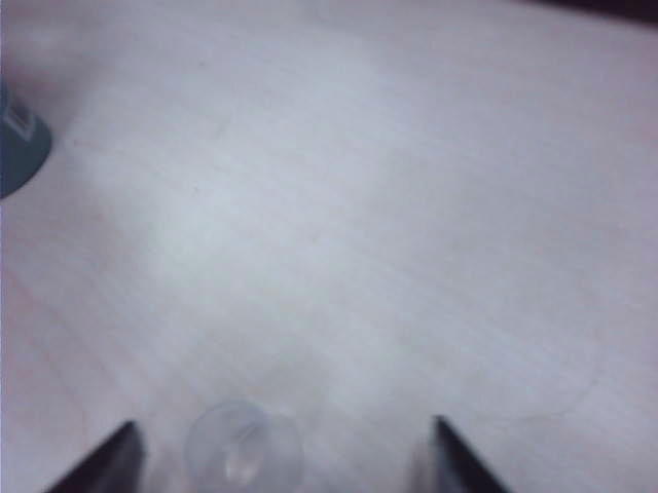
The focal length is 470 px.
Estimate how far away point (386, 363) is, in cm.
12.8
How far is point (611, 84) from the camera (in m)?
0.161
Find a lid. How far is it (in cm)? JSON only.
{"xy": [244, 456], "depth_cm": 12.4}
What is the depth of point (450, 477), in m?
0.083
